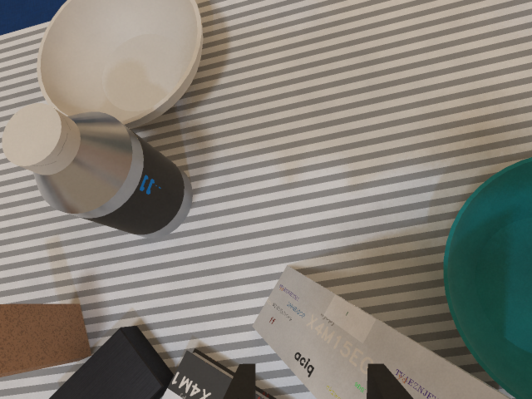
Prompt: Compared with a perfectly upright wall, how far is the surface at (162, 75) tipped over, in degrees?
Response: 90

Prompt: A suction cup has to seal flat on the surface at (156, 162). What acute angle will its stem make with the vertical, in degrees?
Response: 90

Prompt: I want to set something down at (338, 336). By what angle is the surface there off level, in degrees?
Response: 49

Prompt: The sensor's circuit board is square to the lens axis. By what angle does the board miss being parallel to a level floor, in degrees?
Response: 19

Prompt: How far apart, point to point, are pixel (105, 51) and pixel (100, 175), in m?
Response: 0.173

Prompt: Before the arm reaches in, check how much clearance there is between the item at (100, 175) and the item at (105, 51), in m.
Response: 0.012

